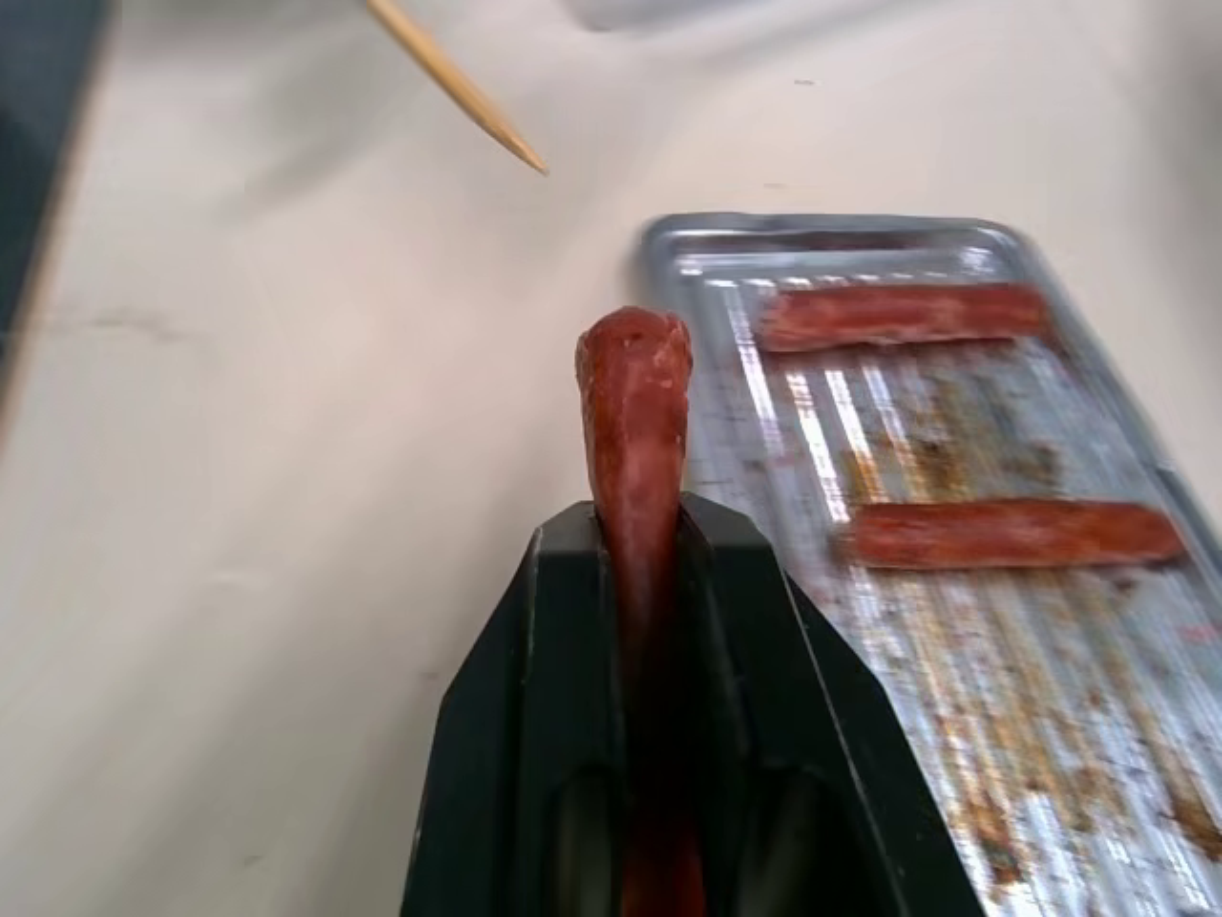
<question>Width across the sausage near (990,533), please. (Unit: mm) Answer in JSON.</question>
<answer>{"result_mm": 17}</answer>
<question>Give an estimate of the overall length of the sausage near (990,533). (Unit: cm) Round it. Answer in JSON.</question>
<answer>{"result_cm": 9}</answer>
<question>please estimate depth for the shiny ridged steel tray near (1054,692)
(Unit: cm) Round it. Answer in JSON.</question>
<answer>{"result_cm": 19}</answer>
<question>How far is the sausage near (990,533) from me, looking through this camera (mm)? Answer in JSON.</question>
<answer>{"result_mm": 189}</answer>
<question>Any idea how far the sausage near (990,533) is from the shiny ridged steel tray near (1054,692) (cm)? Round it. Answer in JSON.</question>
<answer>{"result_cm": 4}</answer>
